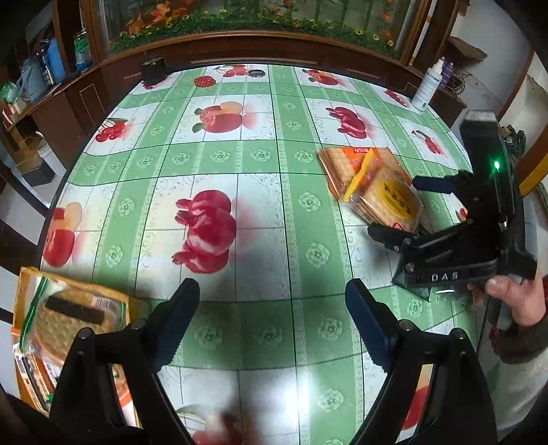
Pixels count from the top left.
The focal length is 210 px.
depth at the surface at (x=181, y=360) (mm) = 135
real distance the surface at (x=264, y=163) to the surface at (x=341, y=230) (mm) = 113
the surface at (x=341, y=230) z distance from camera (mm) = 203
